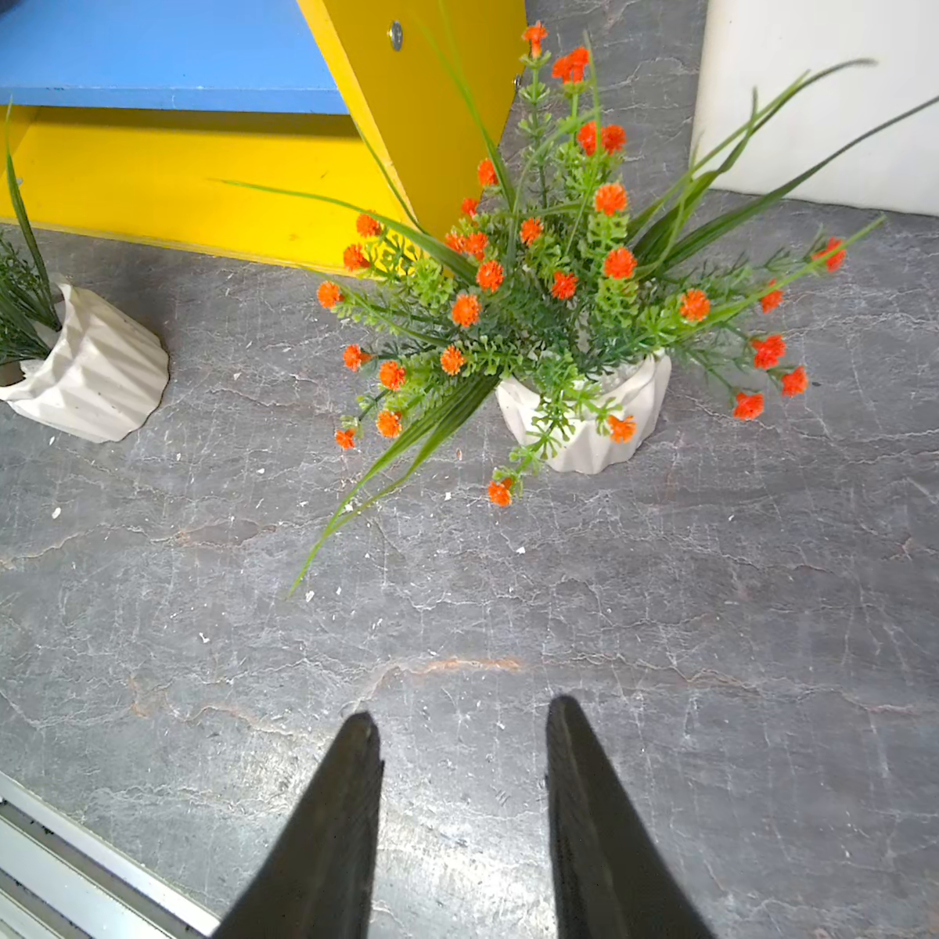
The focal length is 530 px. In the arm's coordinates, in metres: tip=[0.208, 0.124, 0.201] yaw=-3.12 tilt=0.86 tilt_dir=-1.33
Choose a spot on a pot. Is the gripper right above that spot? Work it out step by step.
Pot: at (90, 393)
Where the gripper would land: (547, 702)
Error right in the image ≈ -0.286 m
Error up in the image ≈ 0.173 m
Image right, in the arm's axes = (cos(yaw), sin(yaw)) = (cos(-3.12), sin(-3.12)) = (-1.000, -0.022)
Image up, in the arm's axes = (-sin(yaw), cos(yaw)) = (0.022, -1.000)
Move = error right · image right + error up · image up = -0.286 · (-1.000, -0.022) + 0.173 · (0.022, -1.000) = (0.290, -0.167) m
Target = tip + move = (0.208, 0.124) + (0.290, -0.167) = (0.498, -0.043) m
Distance to move = √(0.290² + (-0.167)²) = 0.335 m
Lined up (within 0.02 m)? 0.335 ≥ 0.02, so no
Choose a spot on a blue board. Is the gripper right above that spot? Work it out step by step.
Blue board: at (64, 53)
Where the gripper would land: (547, 702)
Error right in the image ≈ -0.247 m
Error up in the image ≈ 0.326 m
Image right, in the arm's axes = (cos(yaw), sin(yaw)) = (cos(-3.12), sin(-3.12)) = (-1.000, -0.022)
Image up, in the arm's axes = (-sin(yaw), cos(yaw)) = (0.022, -1.000)
Move = error right · image right + error up · image up = -0.247 · (-1.000, -0.022) + 0.326 · (0.022, -1.000) = (0.254, -0.321) m
Target = tip + move = (0.208, 0.124) + (0.254, -0.321) = (0.462, -0.197) m
Distance to move = √(0.254² + (-0.321)²) = 0.409 m
Lined up (within 0.02 m)? 0.409 ≥ 0.02, so no
